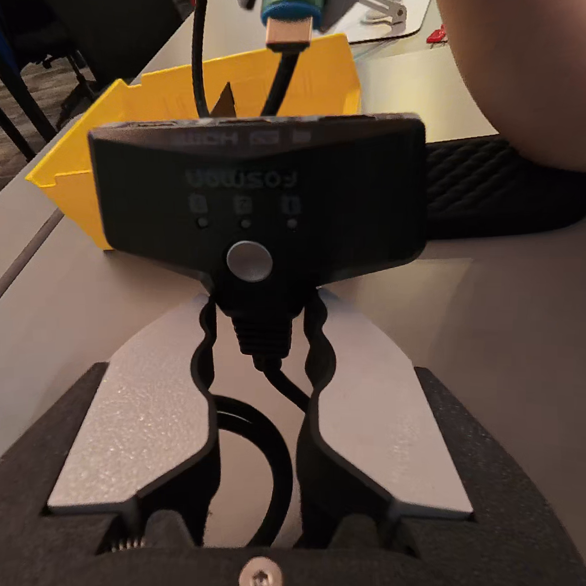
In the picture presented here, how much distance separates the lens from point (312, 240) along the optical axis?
105 mm

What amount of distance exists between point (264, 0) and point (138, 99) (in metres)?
0.42

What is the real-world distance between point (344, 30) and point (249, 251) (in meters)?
0.86

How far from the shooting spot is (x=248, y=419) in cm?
14.9

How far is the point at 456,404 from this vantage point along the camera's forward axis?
0.275 feet

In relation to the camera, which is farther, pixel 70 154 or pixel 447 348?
pixel 70 154

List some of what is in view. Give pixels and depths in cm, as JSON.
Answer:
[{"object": "black HDMI switch", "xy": [256, 195], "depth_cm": 10.0}]

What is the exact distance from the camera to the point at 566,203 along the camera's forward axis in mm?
314

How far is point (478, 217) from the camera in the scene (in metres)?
0.32

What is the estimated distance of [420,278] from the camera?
12.23 inches

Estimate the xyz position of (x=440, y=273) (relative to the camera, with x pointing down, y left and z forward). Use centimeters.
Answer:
(-1.3, -11.7, 31.1)

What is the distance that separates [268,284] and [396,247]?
0.04m

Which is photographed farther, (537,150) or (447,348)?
(537,150)

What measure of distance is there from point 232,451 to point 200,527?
48mm

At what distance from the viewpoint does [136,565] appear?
0.05 meters

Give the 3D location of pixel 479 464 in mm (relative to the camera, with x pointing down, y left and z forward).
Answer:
(33, -35, 70)

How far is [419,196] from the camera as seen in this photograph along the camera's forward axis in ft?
0.35

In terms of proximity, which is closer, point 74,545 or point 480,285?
point 74,545
